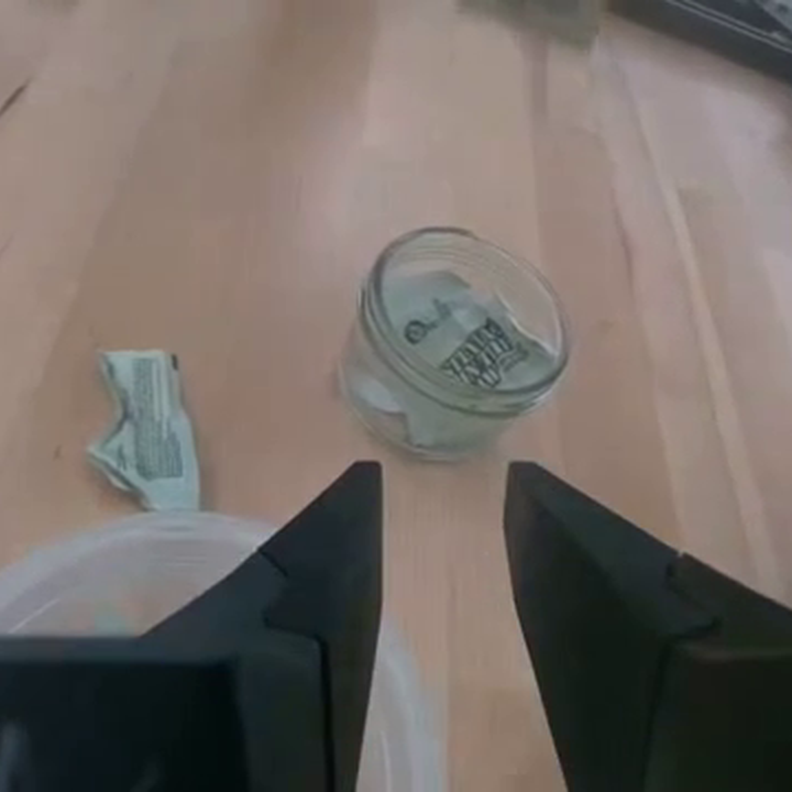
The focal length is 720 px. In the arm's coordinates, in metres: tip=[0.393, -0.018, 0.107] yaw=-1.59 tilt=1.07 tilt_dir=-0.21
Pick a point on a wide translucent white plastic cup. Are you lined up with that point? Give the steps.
Wide translucent white plastic cup: at (100, 584)
Going straight down, the gripper lands at: (281, 717)
Error right in the picture ~ -0.052 m
Error up in the picture ~ 0.013 m
Picture right, in the arm's axes = (cos(yaw), sin(yaw)) = (cos(-1.59), sin(-1.59)) = (-0.019, -1.000)
Picture up, in the arm's axes = (-sin(yaw), cos(yaw)) = (1.000, -0.019)
Move = error right * picture right + error up * picture up = -0.052 * (-0.019, -1.000) + 0.013 * (1.000, -0.019) = (0.014, 0.052) m
Target = tip + move = (0.393, -0.018) + (0.014, 0.052) = (0.407, 0.034) m
Length of the move = sqrt(0.014**2 + 0.052**2) = 0.054 m
Lined up (within 0.02 m)? 0.054 >= 0.02, so no
